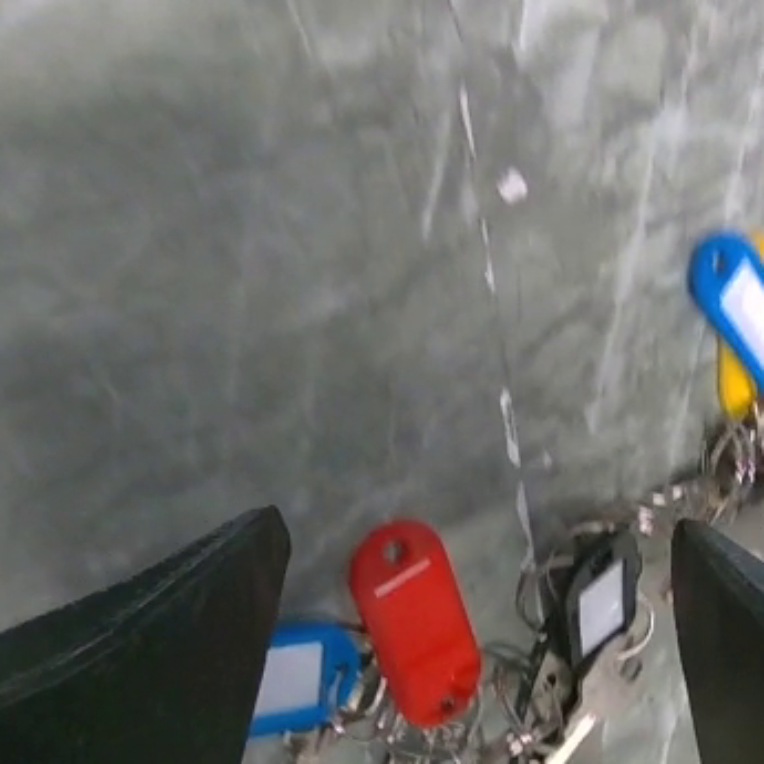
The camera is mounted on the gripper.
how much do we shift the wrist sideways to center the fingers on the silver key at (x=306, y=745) left by 36 mm
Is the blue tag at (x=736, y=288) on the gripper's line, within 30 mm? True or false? false
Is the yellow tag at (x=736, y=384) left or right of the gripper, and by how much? right by 65 mm
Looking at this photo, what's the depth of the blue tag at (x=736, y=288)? 212 mm
